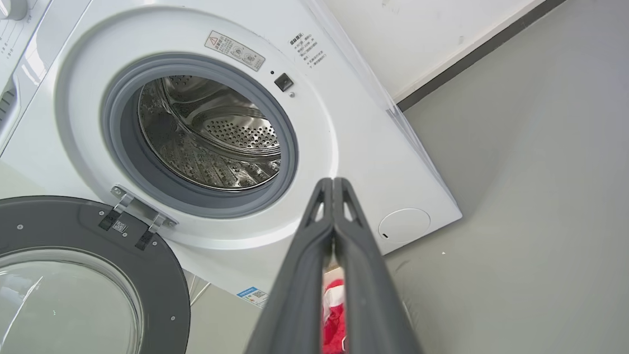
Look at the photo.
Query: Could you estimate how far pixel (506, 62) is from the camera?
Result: 838 millimeters
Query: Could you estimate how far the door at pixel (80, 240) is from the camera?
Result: 491 millimeters
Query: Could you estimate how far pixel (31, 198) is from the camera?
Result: 466 millimeters
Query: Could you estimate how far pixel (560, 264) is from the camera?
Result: 436 millimeters
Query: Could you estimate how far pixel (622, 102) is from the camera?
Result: 517 millimeters
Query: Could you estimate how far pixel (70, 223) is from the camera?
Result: 490 millimeters
